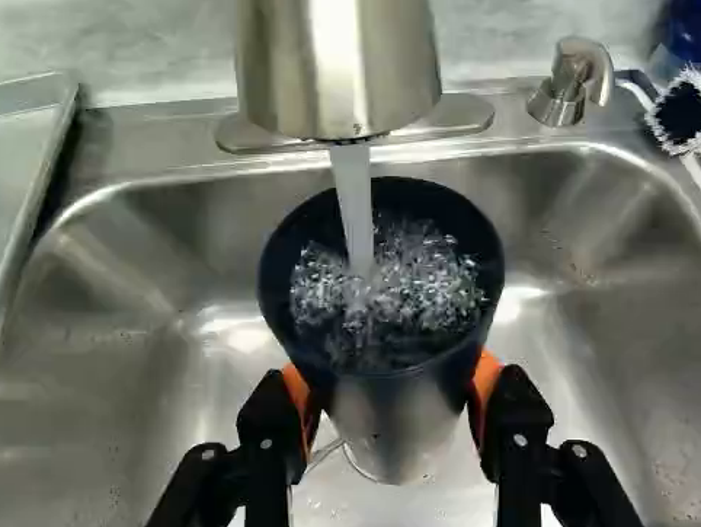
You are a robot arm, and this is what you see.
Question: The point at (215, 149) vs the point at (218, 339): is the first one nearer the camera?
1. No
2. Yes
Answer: 2

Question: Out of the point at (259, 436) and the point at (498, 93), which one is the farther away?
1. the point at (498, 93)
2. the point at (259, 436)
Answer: 1

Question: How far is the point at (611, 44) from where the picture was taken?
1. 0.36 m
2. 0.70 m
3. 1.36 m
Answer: 1

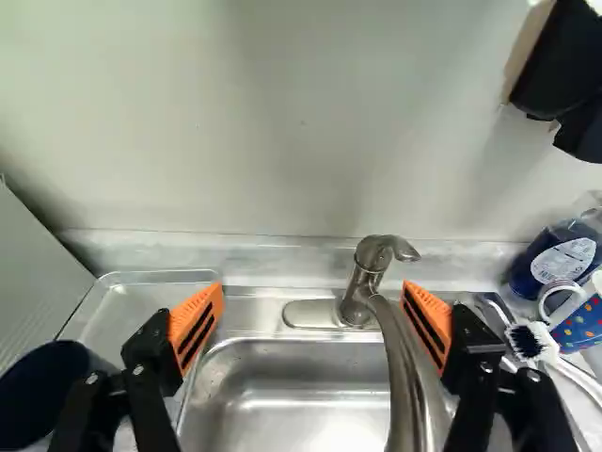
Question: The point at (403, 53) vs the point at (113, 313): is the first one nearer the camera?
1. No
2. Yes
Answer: 2

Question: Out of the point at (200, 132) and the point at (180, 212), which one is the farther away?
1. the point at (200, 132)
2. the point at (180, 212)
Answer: 2

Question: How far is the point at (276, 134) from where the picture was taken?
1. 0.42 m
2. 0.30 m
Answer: 2

